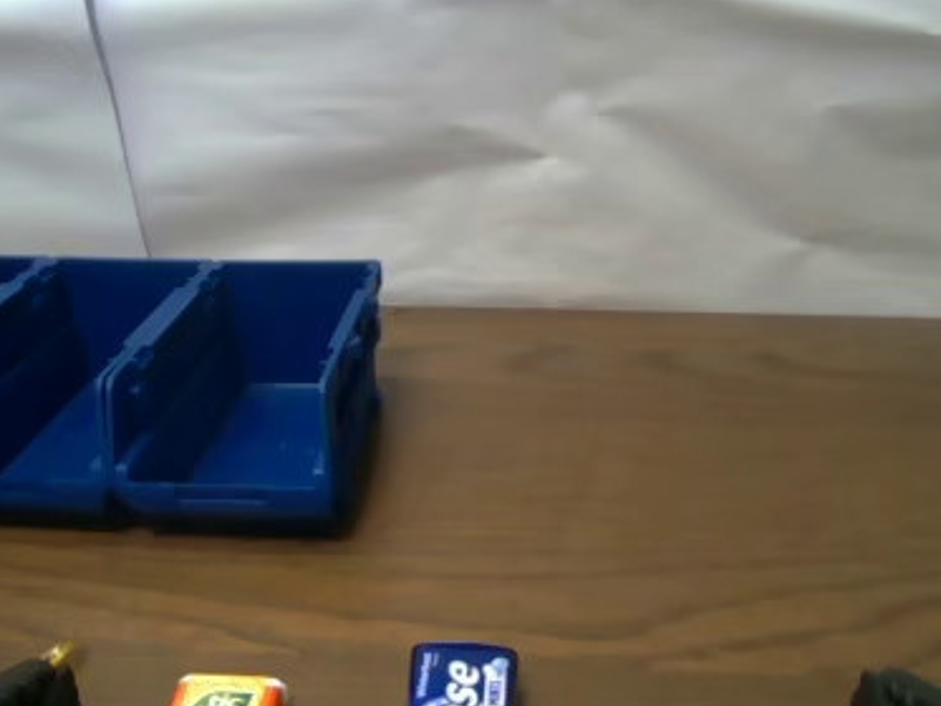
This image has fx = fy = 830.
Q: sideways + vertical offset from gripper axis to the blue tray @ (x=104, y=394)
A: left 16.5 cm, down 8.8 cm
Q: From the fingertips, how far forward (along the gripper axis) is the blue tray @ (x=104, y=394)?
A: 24.4 cm
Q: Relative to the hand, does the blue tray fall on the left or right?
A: left
